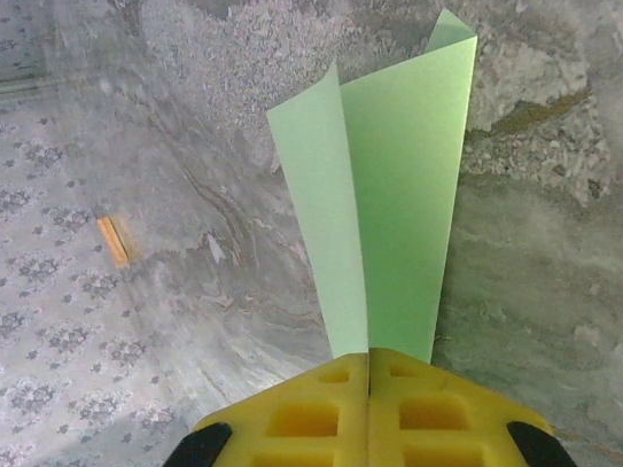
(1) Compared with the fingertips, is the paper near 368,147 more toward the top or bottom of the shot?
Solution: top
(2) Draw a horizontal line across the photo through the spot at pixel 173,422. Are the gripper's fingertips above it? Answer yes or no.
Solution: yes
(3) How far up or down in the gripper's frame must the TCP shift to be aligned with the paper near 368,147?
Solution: up by 39 mm
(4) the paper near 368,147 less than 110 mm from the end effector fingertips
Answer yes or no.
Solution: yes
